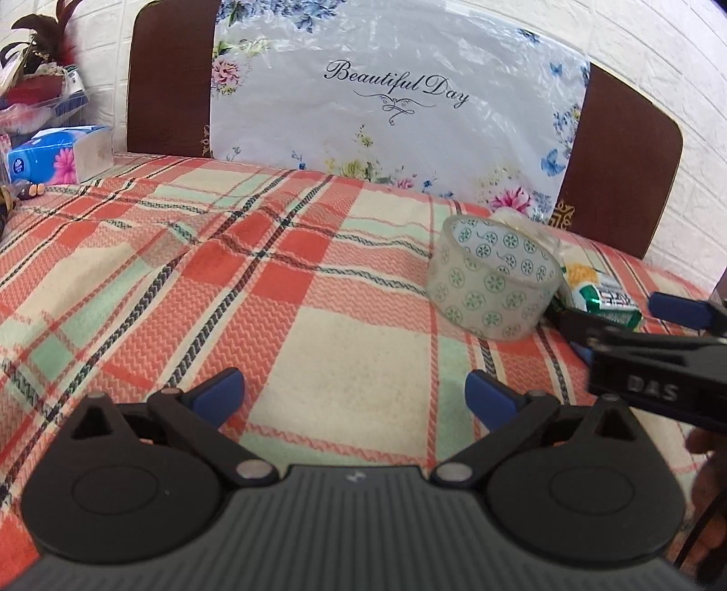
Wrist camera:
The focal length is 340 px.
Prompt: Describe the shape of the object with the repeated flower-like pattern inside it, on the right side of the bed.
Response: It is a short, wide cylinder with a round top.

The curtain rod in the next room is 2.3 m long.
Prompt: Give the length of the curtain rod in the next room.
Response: The curtain rod is 2.3 m long.

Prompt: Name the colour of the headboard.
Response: The headboard is dark brown.

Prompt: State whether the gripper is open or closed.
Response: It is open.

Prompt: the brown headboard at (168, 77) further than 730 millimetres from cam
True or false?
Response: false

